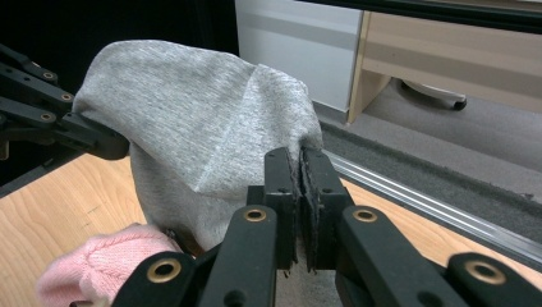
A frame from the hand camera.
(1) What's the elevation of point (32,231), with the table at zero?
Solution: 0.0 cm
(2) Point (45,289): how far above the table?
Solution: 16.2 cm
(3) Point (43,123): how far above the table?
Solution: 24.2 cm
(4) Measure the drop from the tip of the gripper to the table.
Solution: 24.8 cm
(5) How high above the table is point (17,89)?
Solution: 25.3 cm
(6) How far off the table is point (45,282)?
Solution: 16.8 cm
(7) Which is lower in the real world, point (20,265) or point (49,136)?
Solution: Point (20,265)
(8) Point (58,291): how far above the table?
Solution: 16.0 cm
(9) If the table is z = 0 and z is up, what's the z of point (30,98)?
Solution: 24.7 cm
